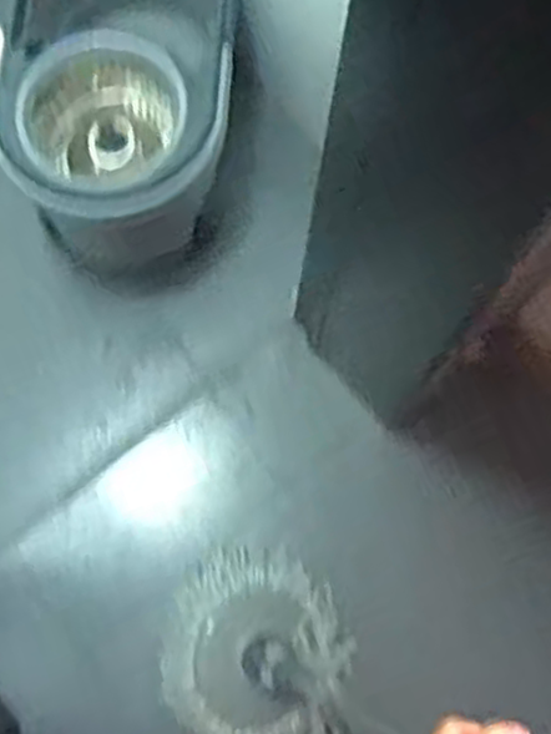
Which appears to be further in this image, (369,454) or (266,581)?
(369,454)

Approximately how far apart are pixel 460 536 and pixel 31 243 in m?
0.747

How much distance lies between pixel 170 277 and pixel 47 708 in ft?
1.965

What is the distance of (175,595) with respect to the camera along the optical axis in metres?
1.195

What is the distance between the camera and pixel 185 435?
129.7 cm

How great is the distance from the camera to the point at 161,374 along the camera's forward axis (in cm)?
132.6

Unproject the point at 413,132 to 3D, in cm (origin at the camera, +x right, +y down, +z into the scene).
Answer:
(16.6, -28.3, 109.6)

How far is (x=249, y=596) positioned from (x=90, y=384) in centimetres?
39.7

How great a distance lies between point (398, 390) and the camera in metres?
1.280

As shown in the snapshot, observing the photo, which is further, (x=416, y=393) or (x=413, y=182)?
(x=416, y=393)

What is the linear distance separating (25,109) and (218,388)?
463 mm

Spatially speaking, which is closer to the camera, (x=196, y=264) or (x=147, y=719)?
(x=147, y=719)

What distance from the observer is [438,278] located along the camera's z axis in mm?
1204

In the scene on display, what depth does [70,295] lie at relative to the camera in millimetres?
1333

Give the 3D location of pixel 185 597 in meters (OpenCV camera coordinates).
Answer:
(-0.115, 0.290, 1.179)

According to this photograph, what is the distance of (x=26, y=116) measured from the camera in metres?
1.104

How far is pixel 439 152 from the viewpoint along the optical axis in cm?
110.3

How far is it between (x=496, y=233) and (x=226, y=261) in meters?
0.399

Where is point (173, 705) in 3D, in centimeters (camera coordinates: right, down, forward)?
(-12.9, 42.6, 118.8)

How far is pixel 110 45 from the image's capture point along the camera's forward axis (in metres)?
1.146

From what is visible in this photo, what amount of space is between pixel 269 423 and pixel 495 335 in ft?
1.089
